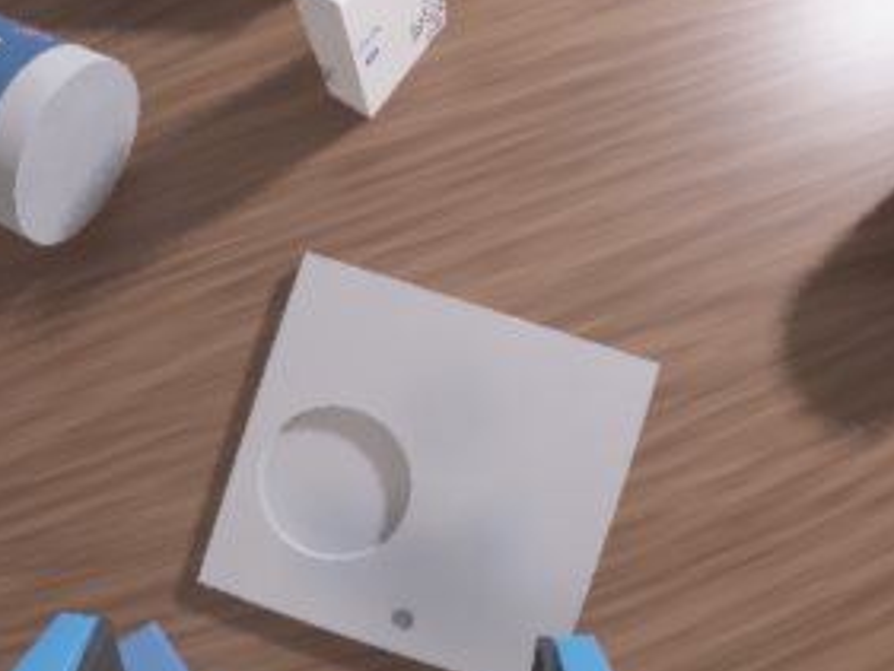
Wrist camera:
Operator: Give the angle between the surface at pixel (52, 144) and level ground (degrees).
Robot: 90
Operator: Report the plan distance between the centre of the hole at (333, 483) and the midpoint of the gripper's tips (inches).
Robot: 1.0
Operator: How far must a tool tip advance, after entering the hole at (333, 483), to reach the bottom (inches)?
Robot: 0.3
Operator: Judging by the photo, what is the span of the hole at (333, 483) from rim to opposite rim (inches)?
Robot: 1.8
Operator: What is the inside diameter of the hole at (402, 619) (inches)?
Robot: 0.3
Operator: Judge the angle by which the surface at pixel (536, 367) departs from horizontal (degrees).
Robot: 0
